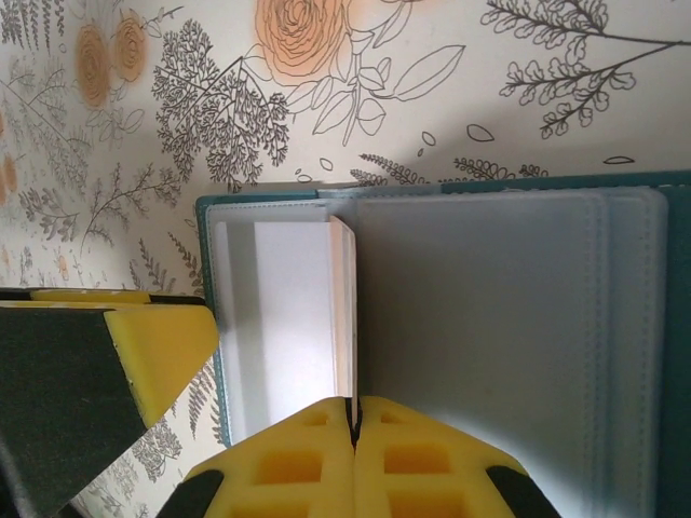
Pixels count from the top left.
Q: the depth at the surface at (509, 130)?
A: It's 9.4cm away.
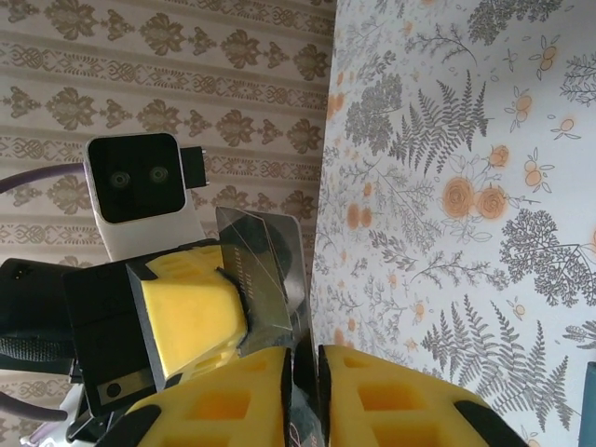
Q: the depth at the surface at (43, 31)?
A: It's 56.8cm away.
